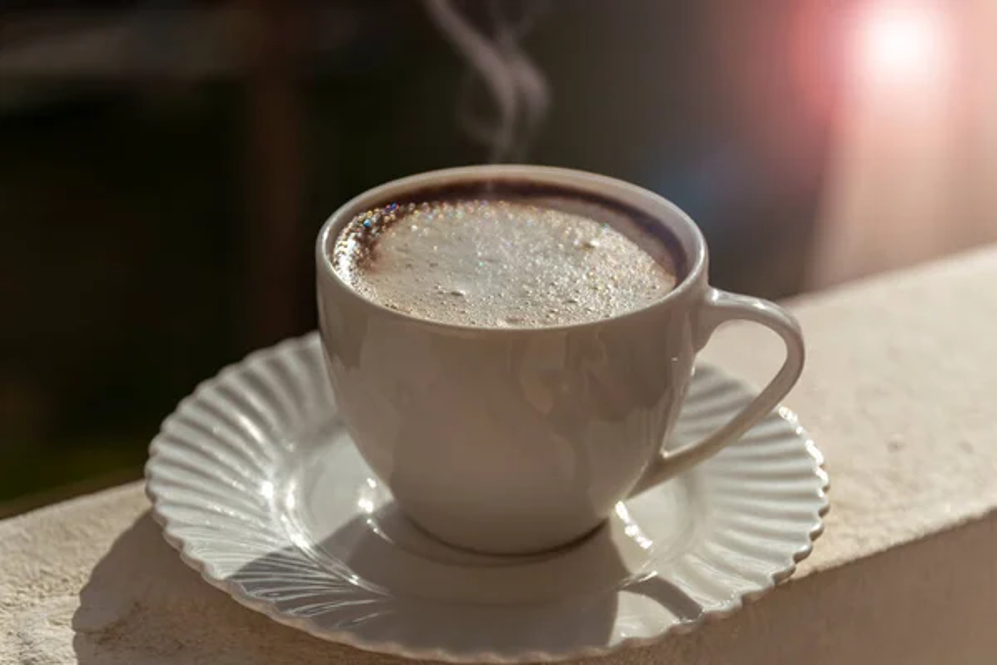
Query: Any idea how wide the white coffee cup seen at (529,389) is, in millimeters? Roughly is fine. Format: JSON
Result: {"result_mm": 94}
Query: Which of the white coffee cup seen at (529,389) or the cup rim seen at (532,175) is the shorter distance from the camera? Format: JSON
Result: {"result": "white coffee cup"}
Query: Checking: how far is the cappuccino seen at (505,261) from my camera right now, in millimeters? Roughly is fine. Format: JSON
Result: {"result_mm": 405}
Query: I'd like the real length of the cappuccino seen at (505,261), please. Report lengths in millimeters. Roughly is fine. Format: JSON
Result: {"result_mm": 75}
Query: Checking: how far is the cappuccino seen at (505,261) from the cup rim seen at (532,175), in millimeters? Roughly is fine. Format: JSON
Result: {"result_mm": 37}
